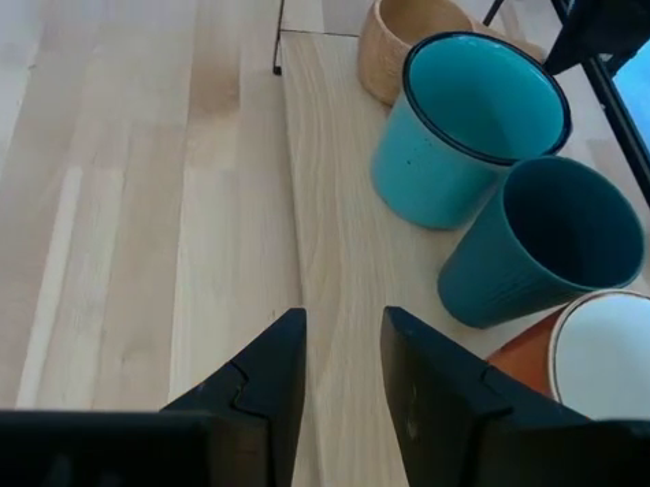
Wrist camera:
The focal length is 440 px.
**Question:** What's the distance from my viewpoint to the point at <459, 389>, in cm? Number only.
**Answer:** 6

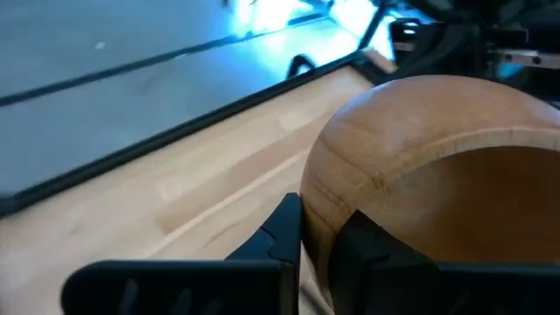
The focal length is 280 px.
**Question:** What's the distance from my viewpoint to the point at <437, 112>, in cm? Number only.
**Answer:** 8

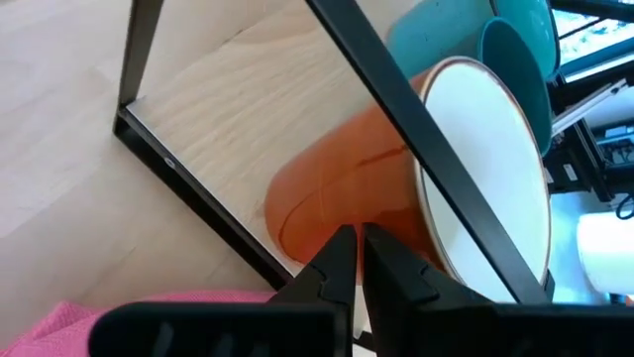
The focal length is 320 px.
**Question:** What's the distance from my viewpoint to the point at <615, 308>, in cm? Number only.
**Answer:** 3

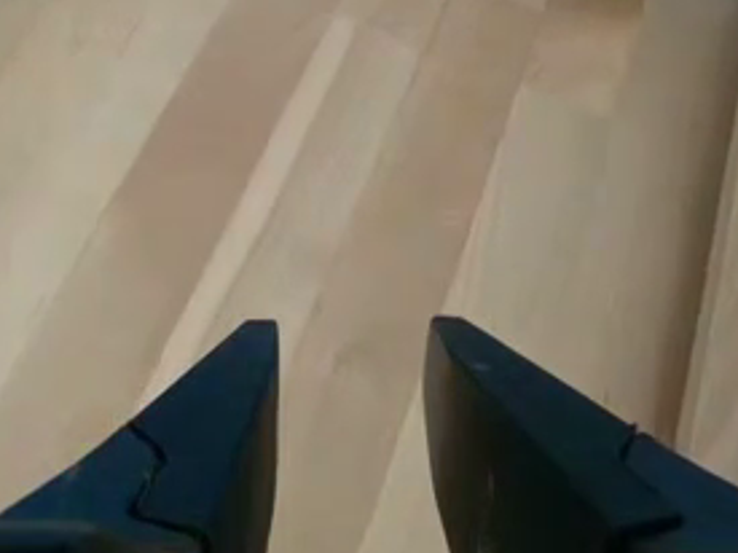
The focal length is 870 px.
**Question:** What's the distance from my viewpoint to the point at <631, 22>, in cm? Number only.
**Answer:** 45

